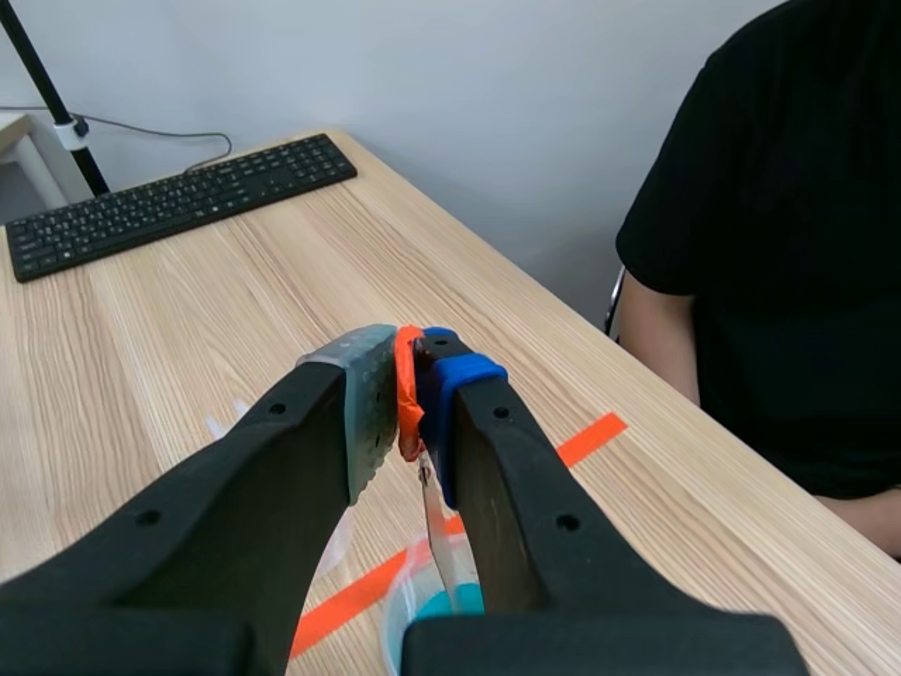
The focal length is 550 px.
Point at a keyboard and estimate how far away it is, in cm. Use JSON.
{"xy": [171, 204], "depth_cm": 69.1}
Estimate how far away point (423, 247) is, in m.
0.645
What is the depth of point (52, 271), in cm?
61.5
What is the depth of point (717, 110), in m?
0.490
